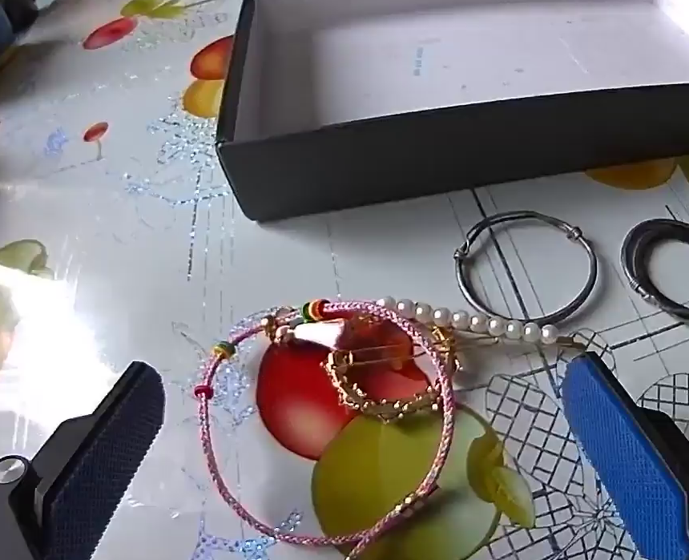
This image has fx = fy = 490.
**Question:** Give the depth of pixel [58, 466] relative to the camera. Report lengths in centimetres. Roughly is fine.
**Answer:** Roughly 7 centimetres.

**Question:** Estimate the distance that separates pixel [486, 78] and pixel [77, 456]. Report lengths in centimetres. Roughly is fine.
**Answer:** Just about 23 centimetres.

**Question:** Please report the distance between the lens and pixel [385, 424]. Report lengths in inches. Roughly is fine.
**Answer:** I'd estimate 5 inches.

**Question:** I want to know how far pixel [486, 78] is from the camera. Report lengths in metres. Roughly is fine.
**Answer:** Looks like 0.22 metres.

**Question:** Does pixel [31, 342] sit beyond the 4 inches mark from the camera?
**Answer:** yes

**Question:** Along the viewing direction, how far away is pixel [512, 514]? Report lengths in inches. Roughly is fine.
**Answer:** It's 5 inches away.

